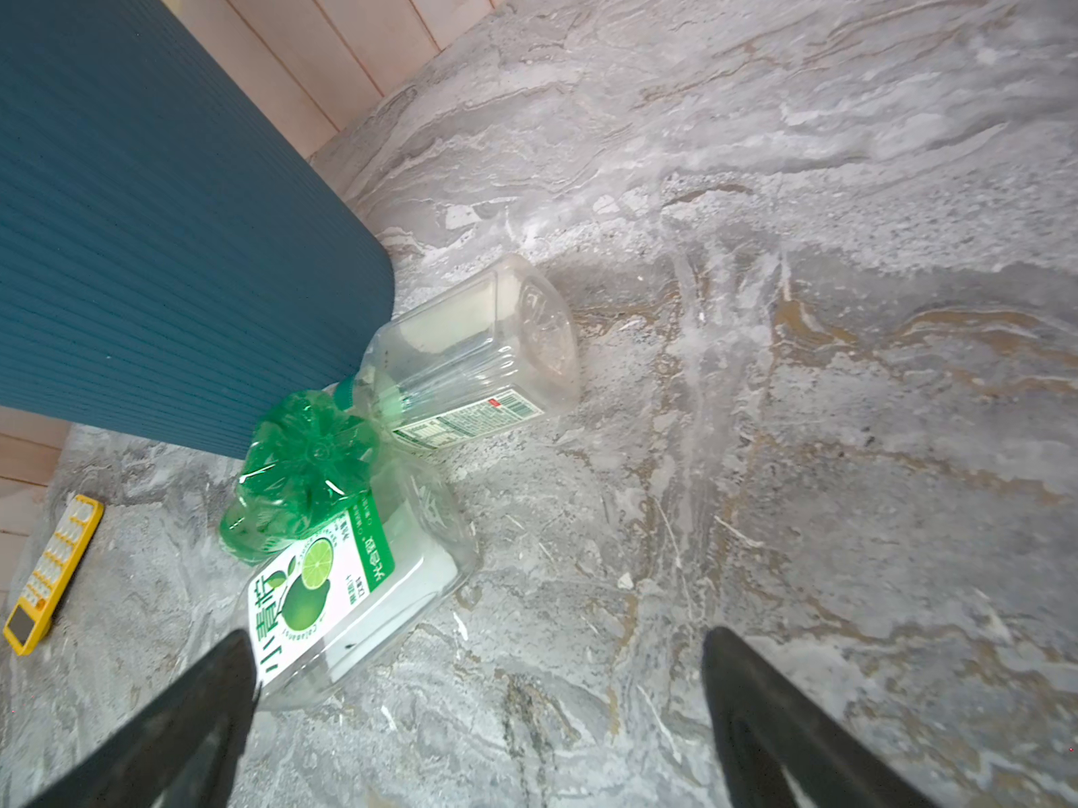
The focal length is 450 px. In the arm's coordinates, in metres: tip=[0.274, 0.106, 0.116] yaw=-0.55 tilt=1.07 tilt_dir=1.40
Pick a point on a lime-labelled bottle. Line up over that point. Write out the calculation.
Lime-labelled bottle: at (362, 574)
Going straight down, the gripper lands at: (624, 651)
Error right in the picture ≈ -0.098 m
Error up in the picture ≈ 0.030 m
Picture right, in the arm's axes = (cos(yaw), sin(yaw)) = (cos(-0.55), sin(-0.55)) = (0.853, -0.523)
Picture up, in the arm's axes = (-sin(yaw), cos(yaw)) = (0.523, 0.853)
Move = error right × picture right + error up × picture up = -0.098 × (0.853, -0.523) + 0.030 × (0.523, 0.853) = (-0.068, 0.077) m
Goal = tip + move = (0.274, 0.106) + (-0.068, 0.077) = (0.206, 0.183) m
Length of the move = √((-0.068)² + 0.077²) = 0.103 m
Lined up to begin with (within 0.02 m)? 0.103 ≥ 0.02, so no
